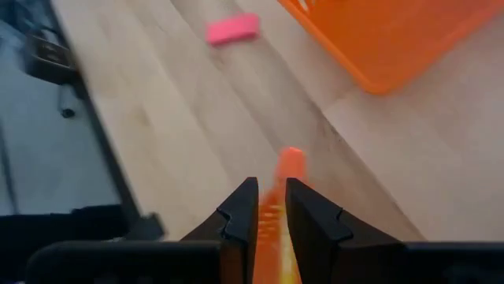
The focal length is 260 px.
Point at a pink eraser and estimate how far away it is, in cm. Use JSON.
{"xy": [233, 28], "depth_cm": 23.2}
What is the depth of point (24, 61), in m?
0.28
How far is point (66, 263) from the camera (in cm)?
3.5
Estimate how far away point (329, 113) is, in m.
0.19
